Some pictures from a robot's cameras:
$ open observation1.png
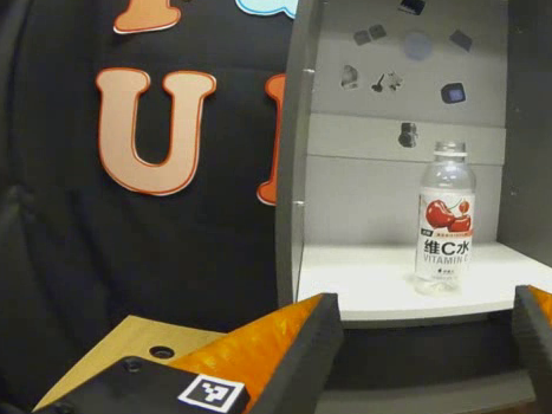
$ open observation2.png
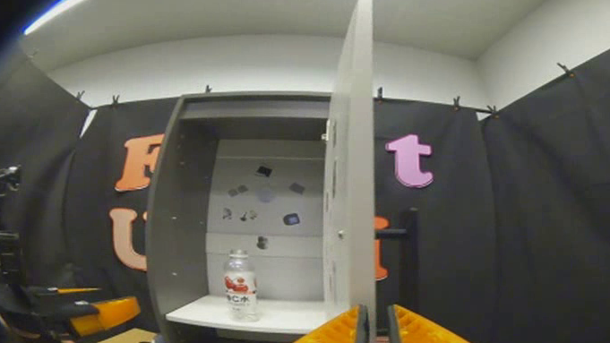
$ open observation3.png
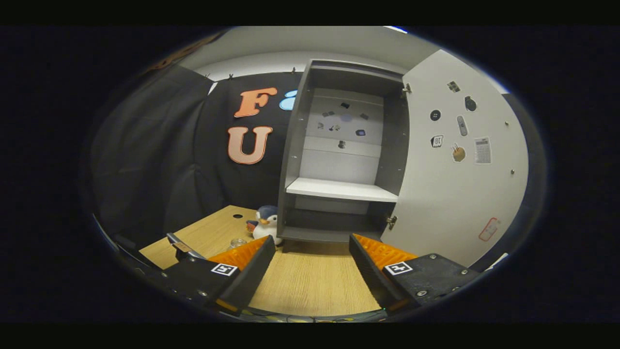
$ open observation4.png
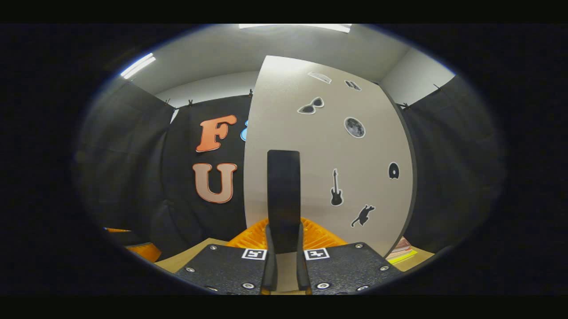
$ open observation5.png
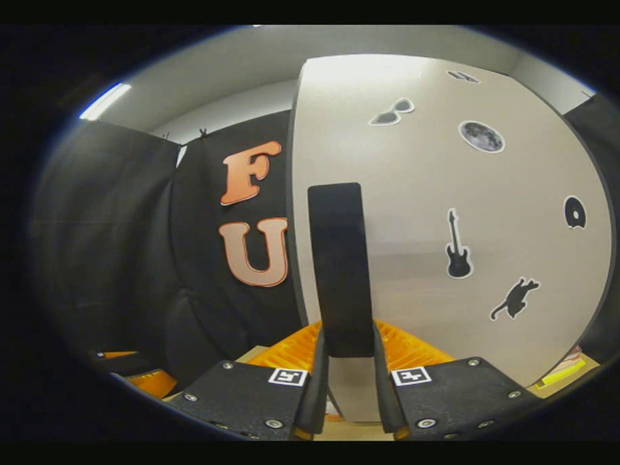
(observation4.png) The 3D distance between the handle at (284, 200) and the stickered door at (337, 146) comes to 12.1 cm.
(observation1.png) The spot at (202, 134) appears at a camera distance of 81.1 cm.
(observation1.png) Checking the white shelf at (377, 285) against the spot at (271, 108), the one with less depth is the white shelf at (377, 285).
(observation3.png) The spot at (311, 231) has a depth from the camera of 59.4 cm.
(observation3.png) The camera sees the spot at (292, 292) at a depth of 32.7 cm.
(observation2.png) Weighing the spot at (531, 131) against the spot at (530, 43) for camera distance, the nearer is the spot at (531, 131).
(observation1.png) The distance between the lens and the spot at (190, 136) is 81.5 cm.
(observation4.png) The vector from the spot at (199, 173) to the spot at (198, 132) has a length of 29.5 cm.
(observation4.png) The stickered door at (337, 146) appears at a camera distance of 19.8 cm.
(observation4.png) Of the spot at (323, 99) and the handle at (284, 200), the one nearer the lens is the handle at (284, 200).
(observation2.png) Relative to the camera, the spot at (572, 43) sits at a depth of 112.7 cm.
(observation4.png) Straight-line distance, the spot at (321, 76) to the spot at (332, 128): 15.1 cm.
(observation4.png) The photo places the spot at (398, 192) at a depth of 20.0 cm.
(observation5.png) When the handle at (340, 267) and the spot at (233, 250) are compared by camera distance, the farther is the spot at (233, 250).
